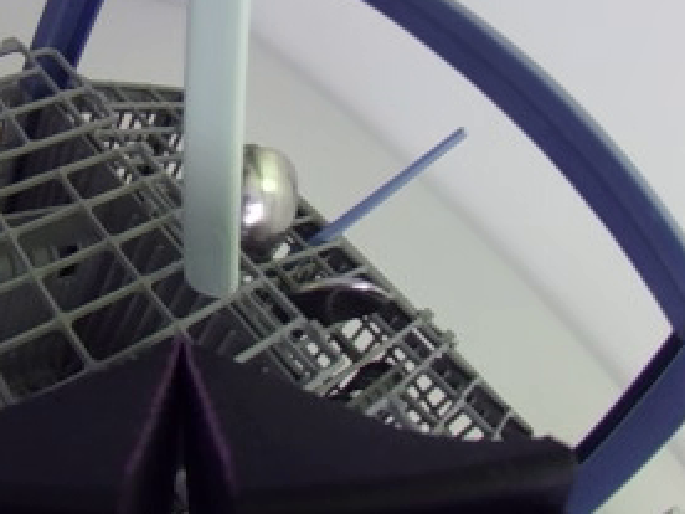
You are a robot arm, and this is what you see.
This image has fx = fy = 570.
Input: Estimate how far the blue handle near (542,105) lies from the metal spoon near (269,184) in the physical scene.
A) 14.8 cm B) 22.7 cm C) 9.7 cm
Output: C)
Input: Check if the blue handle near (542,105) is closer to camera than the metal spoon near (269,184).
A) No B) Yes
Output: B)
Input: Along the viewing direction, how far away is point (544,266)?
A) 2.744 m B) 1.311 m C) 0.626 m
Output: C)
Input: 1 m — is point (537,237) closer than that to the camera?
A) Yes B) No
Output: A)
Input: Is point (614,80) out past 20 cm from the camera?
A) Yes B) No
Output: A)
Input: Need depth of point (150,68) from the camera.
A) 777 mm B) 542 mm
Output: B)
